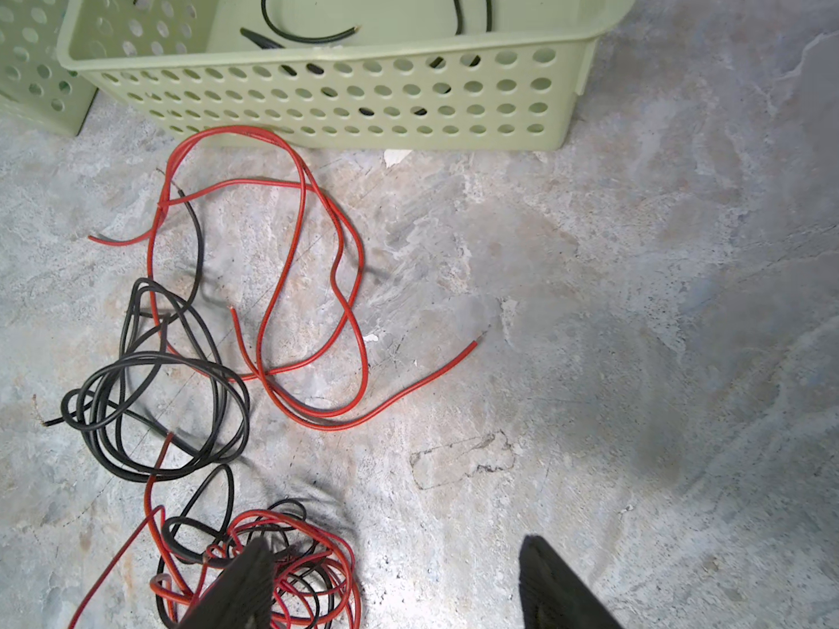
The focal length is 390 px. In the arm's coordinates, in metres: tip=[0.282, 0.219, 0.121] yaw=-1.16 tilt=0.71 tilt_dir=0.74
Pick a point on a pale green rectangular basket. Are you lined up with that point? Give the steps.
Pale green rectangular basket: pixel (411, 87)
Spot straight below the gripper: (450, 487)
Gap right in the picture ≈ -0.009 m
Gap up in the picture ≈ 0.188 m
Picture right, in the arm's axes = (cos(yaw), sin(yaw)) = (cos(-1.16), sin(-1.16)) = (0.399, -0.917)
Picture up, in the arm's axes = (-sin(yaw), cos(yaw)) = (0.917, 0.399)
Move = gap right · picture right + gap up · picture up = -0.009 · (0.399, -0.917) + 0.188 · (0.917, 0.399) = (0.169, 0.083) m
New position = tip + move = (0.282, 0.219) + (0.169, 0.083) = (0.451, 0.302) m
Distance to move = √(0.169² + 0.083²) = 0.188 m
Lined up (within 0.02 m)? 0.188 ≥ 0.02, so no
